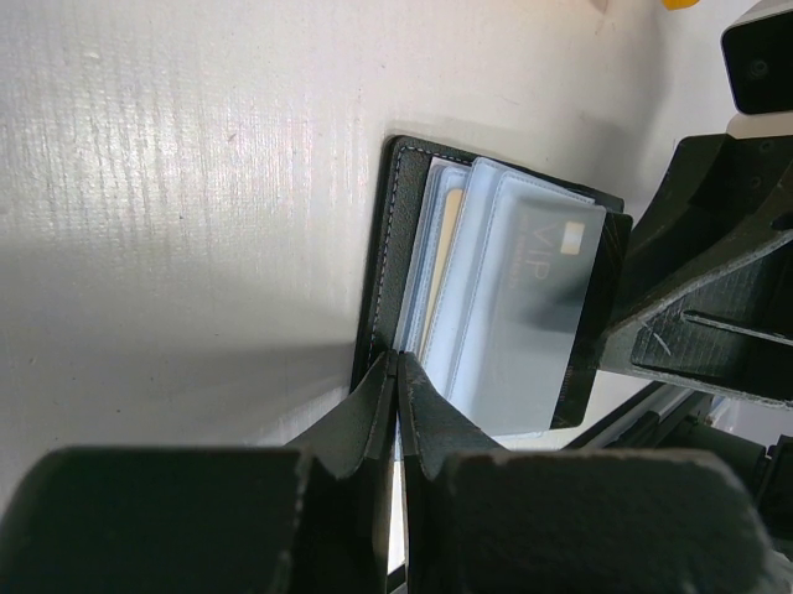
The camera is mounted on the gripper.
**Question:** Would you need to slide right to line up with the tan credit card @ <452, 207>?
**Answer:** yes

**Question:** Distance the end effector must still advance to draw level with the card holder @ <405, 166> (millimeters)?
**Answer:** 31

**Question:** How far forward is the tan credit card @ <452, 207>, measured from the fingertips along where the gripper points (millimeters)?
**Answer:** 32

